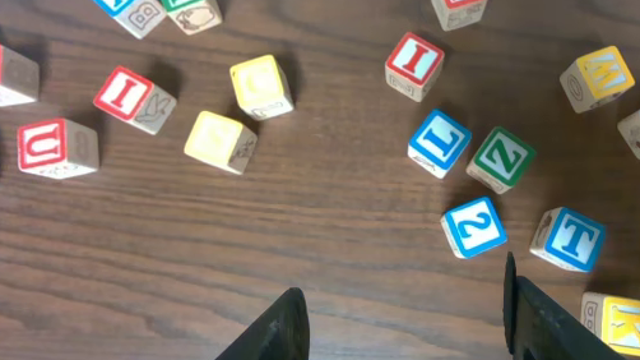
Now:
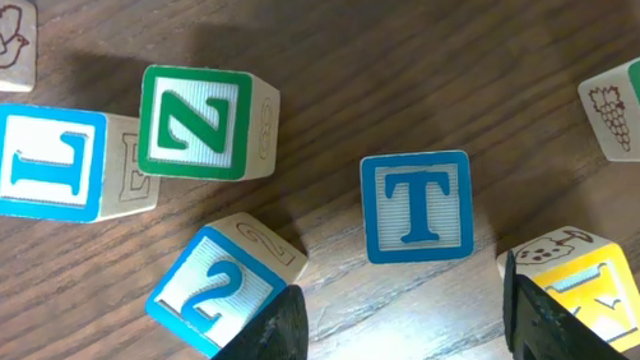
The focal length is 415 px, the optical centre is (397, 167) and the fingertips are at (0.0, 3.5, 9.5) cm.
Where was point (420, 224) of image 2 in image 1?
[573, 244]
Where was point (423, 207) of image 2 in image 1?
[578, 239]
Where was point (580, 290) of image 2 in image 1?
[628, 316]
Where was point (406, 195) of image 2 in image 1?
[573, 230]
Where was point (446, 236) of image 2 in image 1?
[581, 258]
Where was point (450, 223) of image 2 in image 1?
[585, 253]
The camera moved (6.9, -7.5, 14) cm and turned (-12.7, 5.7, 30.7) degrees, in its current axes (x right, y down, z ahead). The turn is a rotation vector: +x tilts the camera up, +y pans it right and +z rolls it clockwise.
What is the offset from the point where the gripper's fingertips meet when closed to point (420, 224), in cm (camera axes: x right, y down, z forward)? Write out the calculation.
In image 1: (573, 244)
Lens distortion: small
With the camera's turn undone = (573, 244) rotated by (12.7, -5.7, -30.7) degrees = (519, 68)
Disparity in y = 68 - 224 = -156 px
Pixels from centre = 68 - 167 = -99 px
Depth = (focal length * move down - pixels from centre * move ahead) / disparity = (415 * (-7.5) - (-99) * 14) / (-156) = (-3112.5 - (-1386)) / (-156) = -1726.5 / (-156) = 11.1 cm
Right of the camera = (x - centre x) * depth / focal length = (420 - 397) * 11.1 / 415 = 0.6 cm
Down from the camera = (y - centre y) * depth / focal length = (224 - 167) * 11.1 / 415 = 1.5 cm
From the fingertips = (right, down, depth) - fingertips = (0.6, 1.5, 11.1) - (0.0, 3.5, 9.5) = (0.6, -2.0, 1.6) cm
If I closed now, would that point be between the fingertips? no
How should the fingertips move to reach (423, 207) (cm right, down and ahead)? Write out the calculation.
In image 1: (578, 239)
Lens distortion: small
With the camera's turn undone = (578, 239) rotated by (12.7, -5.7, -30.7) degrees = (521, 61)
Disparity in y = 61 - 207 = -146 px
Pixels from centre = 61 - 167 = -106 px
Depth = (focal length * move down - pixels from centre * move ahead) / disparity = (415 * (-7.5) - (-106) * 14) / (-146) = (-3112.5 - (-1484)) / (-146) = -1628.5 / (-146) = 11.2 cm
Right of the camera = (x - centre x) * depth / focal length = (423 - 397) * 11.2 / 415 = 0.7 cm
Down from the camera = (y - centre y) * depth / focal length = (207 - 167) * 11.2 / 415 = 1.1 cm
From the fingertips = (right, down, depth) - fingertips = (0.7, 1.1, 11.2) - (0.0, 3.5, 9.5) = (0.7, -2.4, 1.7) cm
If I closed now, would that point be between the fingertips? no
